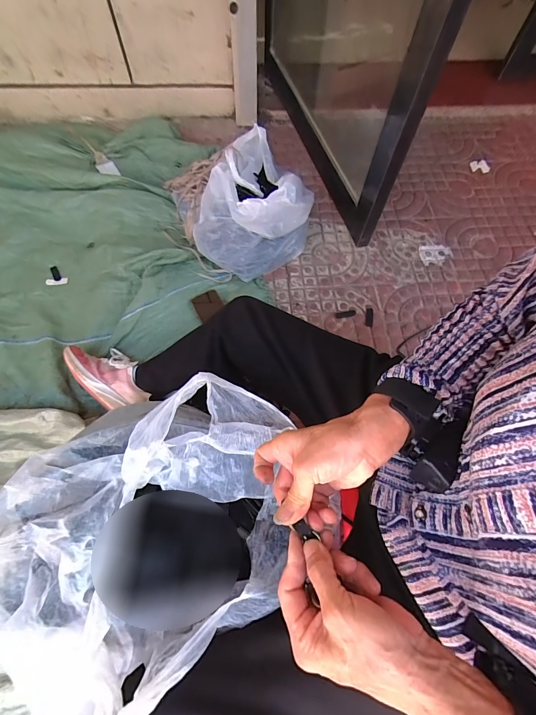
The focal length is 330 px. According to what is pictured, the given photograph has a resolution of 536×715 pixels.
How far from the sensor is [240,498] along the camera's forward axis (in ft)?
1.318

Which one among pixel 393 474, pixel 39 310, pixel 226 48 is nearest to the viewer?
pixel 393 474

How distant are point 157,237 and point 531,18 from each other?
2.014 metres

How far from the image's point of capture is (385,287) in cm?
97.3

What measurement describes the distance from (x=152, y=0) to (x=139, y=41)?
0.406 ft

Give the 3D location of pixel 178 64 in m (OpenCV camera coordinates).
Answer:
(-0.288, -0.942, 1.049)

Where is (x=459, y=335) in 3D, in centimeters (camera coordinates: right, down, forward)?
(18.1, -2.1, 30.9)

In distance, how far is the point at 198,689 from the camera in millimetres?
272

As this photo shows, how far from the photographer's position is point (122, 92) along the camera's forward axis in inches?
43.25

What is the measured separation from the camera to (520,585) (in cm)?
17.3

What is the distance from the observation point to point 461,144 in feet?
4.443

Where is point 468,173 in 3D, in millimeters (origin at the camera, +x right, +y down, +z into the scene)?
(772, -710, 1257)

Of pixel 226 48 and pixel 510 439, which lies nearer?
pixel 510 439

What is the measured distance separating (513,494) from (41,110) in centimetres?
161.6

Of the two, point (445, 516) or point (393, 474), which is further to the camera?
point (393, 474)

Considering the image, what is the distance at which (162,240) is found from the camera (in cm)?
96.1

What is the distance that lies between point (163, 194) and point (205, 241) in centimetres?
28.3

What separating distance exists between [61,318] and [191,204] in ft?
1.557

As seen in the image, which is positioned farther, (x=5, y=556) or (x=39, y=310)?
(x=39, y=310)

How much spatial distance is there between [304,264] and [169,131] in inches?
25.20

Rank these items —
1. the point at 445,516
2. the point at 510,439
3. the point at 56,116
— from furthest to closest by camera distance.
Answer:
the point at 56,116 → the point at 445,516 → the point at 510,439

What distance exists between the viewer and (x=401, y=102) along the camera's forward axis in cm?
93.1

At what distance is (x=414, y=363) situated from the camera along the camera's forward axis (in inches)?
11.94
